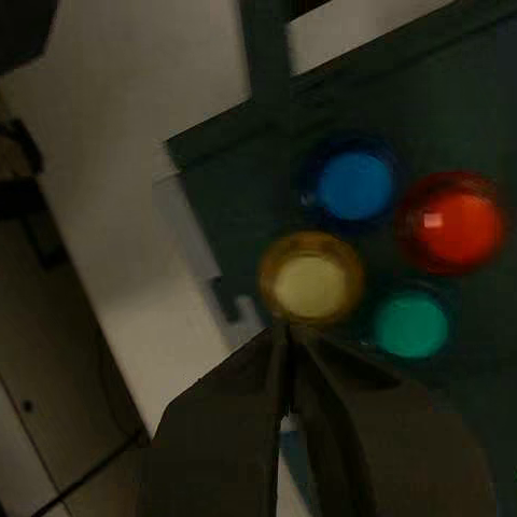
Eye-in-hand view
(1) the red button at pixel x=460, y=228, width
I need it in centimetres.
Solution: Roughly 3.0 centimetres
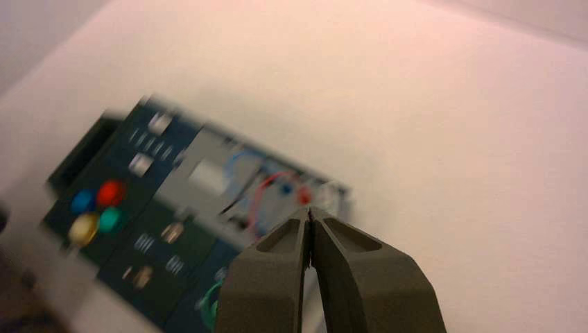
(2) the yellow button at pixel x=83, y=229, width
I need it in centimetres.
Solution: Roughly 3.0 centimetres
